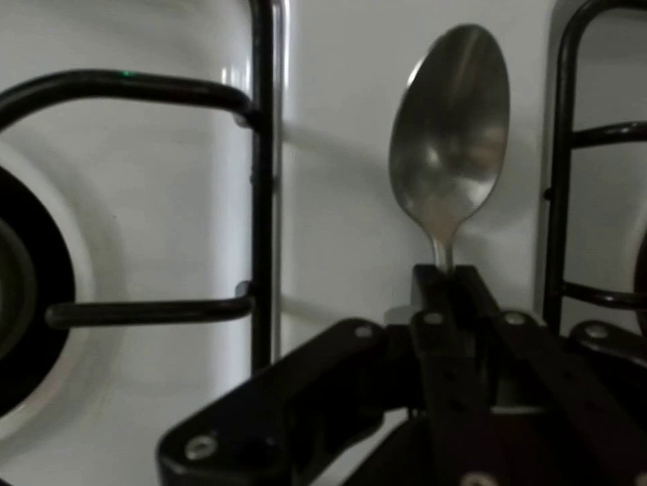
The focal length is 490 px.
From the viewpoint of this photo, the spoon near (x=453, y=125) is 15.8 cm away.
The estimated depth of the point at (x=499, y=461) from the camera is 7.1 cm.
Looking through the camera, the point at (x=538, y=346) is about 10.8 cm away.
The vector from the point at (x=248, y=116) to the point at (x=577, y=49) has a length of 12.9 cm.
The straight-line distance between the point at (x=499, y=461) and the spoon near (x=453, y=125) is 11.2 cm.
The point at (x=335, y=341) and the point at (x=538, y=346) are 4.6 cm apart.
When the point at (x=248, y=116) and the point at (x=335, y=341) are compared by camera distance, the farther is the point at (x=248, y=116).
The distance from the camera to the point at (x=435, y=292) comes out to 14.3 cm.
